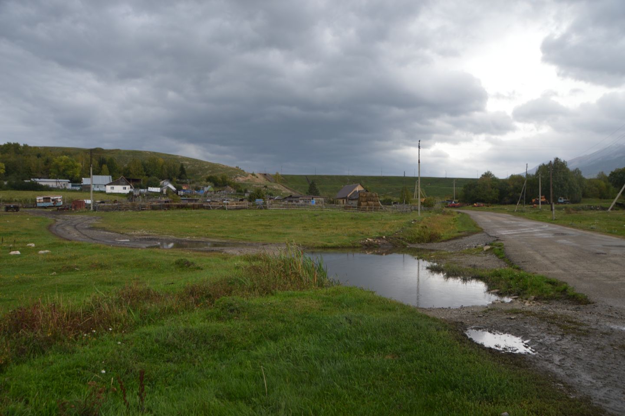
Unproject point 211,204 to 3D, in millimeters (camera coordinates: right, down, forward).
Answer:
(-18725, -601, 69938)

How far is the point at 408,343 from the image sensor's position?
6461mm

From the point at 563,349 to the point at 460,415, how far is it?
12.2 ft

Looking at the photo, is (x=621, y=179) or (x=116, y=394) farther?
(x=621, y=179)

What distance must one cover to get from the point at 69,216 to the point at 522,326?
195ft

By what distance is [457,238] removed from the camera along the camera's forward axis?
30.9 metres

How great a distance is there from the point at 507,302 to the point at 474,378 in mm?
7986

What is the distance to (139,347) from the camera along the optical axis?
628 centimetres

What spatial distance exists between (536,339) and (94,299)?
376 inches

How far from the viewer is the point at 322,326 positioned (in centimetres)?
753

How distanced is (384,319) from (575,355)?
3.29 m

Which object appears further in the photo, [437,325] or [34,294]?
[34,294]

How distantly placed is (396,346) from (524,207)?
80392 mm

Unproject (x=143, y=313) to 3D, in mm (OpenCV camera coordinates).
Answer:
(-3635, 2257, 8117)

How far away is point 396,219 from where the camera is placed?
5003cm

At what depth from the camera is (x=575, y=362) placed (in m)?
6.09

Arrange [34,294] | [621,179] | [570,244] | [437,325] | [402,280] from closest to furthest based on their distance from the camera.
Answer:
[437,325] < [34,294] < [402,280] < [570,244] < [621,179]

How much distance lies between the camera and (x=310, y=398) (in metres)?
4.76

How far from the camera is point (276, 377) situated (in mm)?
5363

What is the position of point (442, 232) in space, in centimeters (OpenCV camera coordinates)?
(1211, 229, 3538)

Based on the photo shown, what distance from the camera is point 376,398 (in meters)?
4.73

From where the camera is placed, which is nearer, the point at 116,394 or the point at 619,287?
the point at 116,394

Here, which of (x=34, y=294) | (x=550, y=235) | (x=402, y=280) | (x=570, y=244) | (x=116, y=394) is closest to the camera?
(x=116, y=394)
